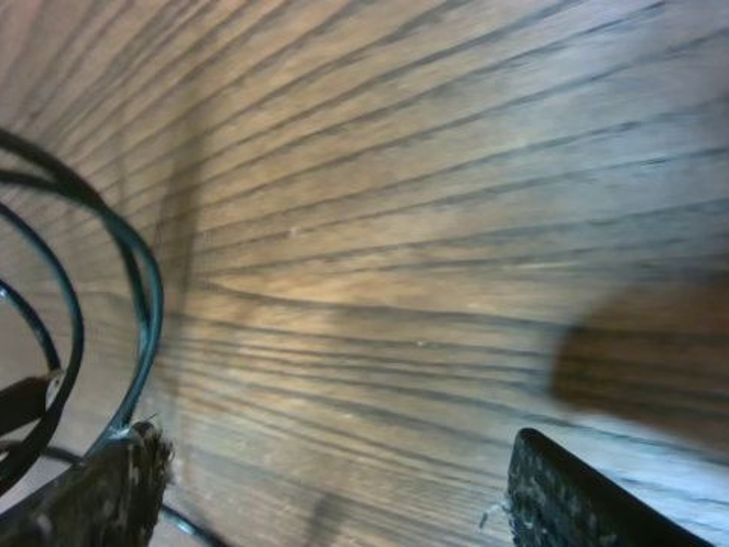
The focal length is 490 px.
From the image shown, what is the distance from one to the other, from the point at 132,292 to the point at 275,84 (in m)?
0.110

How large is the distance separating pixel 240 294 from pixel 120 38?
94mm

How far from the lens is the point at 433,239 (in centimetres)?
11.3

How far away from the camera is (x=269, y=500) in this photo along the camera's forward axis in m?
0.181

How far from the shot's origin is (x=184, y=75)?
14.5 centimetres

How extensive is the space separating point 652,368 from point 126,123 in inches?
6.76

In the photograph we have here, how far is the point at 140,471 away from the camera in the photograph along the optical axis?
0.079 meters

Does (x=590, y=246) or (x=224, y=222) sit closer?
(x=590, y=246)

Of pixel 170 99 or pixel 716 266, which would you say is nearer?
pixel 716 266

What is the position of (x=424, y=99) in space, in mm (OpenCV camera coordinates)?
(13, -37, 105)

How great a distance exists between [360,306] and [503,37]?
0.070 m

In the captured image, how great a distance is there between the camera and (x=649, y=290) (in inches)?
3.57

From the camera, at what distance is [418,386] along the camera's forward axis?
0.127 metres

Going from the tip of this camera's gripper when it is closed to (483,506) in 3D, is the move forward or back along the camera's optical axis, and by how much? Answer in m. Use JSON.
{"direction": "forward", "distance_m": 0.030}

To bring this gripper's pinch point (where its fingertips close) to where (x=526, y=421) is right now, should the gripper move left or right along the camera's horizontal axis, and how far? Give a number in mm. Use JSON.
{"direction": "right", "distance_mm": 40}

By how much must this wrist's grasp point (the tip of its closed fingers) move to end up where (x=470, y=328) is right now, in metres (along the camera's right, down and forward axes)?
(0.028, -0.022, 0.019)

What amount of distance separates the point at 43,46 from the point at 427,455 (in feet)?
0.678

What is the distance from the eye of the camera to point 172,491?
226 mm

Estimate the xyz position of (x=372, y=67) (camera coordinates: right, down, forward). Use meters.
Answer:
(0.002, -0.046, 0.110)

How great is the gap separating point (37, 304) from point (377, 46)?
0.812ft

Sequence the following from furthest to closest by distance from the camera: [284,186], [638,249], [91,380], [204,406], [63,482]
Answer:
1. [91,380]
2. [204,406]
3. [284,186]
4. [638,249]
5. [63,482]

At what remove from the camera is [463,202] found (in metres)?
0.106

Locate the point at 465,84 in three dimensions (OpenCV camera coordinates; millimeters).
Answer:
(20, -38, 99)

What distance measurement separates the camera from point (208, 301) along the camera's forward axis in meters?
0.169

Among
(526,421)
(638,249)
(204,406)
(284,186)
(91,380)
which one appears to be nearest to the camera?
(638,249)

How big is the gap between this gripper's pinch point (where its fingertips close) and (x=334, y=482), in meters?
0.070

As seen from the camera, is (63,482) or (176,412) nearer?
(63,482)
